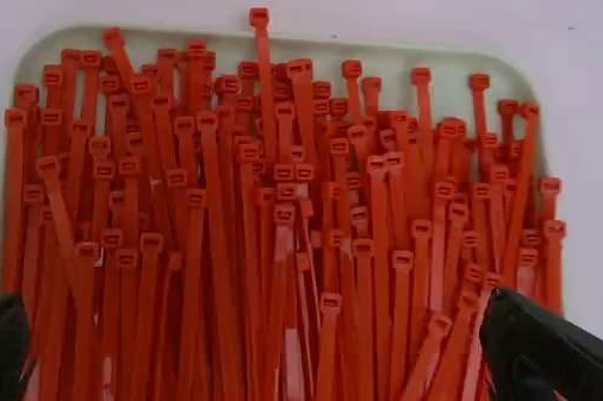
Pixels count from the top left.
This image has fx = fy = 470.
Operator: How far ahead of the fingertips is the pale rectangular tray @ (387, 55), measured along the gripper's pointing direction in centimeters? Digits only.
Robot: 17.0
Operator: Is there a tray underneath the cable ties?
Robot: Yes, there is.
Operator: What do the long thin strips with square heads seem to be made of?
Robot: They seem to be made of plastic.
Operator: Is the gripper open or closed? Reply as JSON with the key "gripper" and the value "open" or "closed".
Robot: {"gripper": "open"}
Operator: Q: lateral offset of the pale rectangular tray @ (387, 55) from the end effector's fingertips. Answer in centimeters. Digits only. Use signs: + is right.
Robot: 6.9
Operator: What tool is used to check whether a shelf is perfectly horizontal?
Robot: A spirit level.
